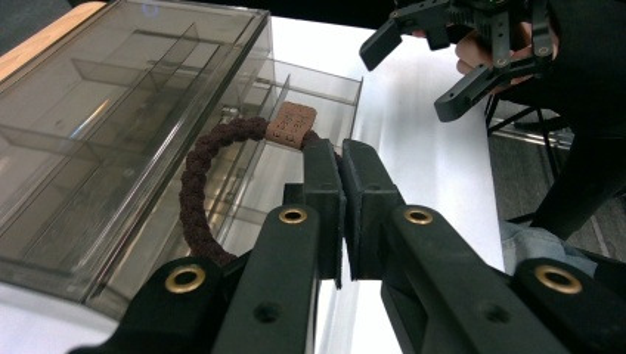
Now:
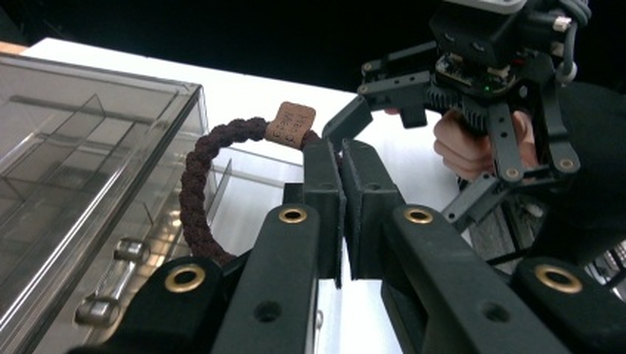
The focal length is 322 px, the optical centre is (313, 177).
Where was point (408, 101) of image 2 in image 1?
[432, 22]
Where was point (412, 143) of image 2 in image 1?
[444, 74]
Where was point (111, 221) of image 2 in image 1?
[222, 91]
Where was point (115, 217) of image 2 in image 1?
[224, 90]
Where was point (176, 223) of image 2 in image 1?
hidden
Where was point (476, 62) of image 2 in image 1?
out of view
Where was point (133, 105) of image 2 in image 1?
[220, 30]
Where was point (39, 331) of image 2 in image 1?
[195, 138]
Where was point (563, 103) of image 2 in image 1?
[571, 16]
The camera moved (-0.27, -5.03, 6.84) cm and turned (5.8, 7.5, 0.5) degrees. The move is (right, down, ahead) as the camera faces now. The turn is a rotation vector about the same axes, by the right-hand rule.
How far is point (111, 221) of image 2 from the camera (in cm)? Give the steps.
In image 1: (222, 91)
Lens distortion: small
With the camera's turn undone = (222, 91) rotated by (-5.8, -7.5, -0.5) degrees = (176, 123)
Disparity in y = 123 - 221 = -98 px
Pixels from centre = 123 - 177 = -54 px
Depth = (focal length · move down - pixels from centre · move ahead) / disparity = (322 · (-5.03) - (-54) · 6.84) / (-98) = (-1619.66 - (-369.36)) / (-98) = -1250.3 / (-98) = 12.8 cm
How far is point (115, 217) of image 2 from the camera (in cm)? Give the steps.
In image 1: (224, 90)
Lens distortion: small
With the camera's turn undone = (224, 90) rotated by (-5.8, -7.5, -0.5) degrees = (179, 122)
Disparity in y = 122 - 217 = -95 px
Pixels from centre = 122 - 177 = -55 px
Depth = (focal length · move down - pixels from centre · move ahead) / disparity = (322 · (-5.03) - (-55) · 6.84) / (-95) = (-1619.66 - (-376.2)) / (-95) = -1243.46 / (-95) = 13.1 cm
